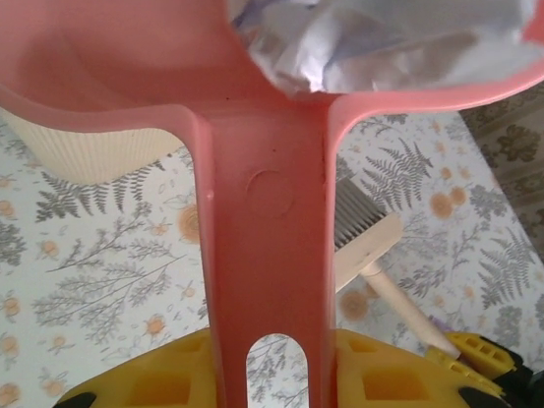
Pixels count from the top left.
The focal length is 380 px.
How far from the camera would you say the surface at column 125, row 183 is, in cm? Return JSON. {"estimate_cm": 42.5}
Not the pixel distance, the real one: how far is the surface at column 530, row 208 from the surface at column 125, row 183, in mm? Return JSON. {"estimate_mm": 661}
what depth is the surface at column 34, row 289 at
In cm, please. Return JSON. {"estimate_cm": 37.0}
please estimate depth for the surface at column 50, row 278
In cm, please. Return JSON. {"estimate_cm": 37.7}
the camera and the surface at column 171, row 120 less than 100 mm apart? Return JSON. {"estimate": true}
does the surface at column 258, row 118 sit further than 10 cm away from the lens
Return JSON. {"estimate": false}
